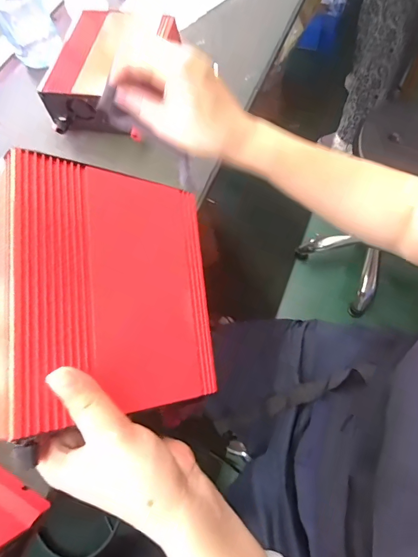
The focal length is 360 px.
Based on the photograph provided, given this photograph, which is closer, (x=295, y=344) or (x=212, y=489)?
(x=212, y=489)

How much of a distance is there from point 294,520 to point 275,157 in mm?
379

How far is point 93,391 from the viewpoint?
216mm

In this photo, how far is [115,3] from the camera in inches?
24.53

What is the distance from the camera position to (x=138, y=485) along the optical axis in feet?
0.73

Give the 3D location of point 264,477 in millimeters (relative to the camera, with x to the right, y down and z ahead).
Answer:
(72, 240, 444)

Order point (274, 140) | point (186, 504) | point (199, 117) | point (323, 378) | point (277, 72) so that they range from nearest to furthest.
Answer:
1. point (186, 504)
2. point (199, 117)
3. point (274, 140)
4. point (323, 378)
5. point (277, 72)

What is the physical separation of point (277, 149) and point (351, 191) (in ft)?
0.28

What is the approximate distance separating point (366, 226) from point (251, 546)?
0.941 ft

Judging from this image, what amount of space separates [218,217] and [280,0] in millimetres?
619

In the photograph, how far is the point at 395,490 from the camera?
0.768 feet

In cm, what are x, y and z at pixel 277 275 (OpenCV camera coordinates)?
(24.4, -1.2, 121.7)

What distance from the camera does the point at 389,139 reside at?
0.75 m

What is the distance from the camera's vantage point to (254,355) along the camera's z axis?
0.57 meters

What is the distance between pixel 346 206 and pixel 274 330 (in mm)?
292

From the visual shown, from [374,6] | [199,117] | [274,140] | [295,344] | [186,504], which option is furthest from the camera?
[374,6]

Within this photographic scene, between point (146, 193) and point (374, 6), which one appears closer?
point (146, 193)

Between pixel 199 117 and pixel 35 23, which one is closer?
pixel 199 117

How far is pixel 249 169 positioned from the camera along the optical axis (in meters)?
0.33

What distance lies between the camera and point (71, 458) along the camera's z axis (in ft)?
0.79

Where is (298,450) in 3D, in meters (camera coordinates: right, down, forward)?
(0.105, 0.194, 0.410)

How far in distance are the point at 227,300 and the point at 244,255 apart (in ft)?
0.53

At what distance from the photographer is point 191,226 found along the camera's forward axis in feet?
1.02
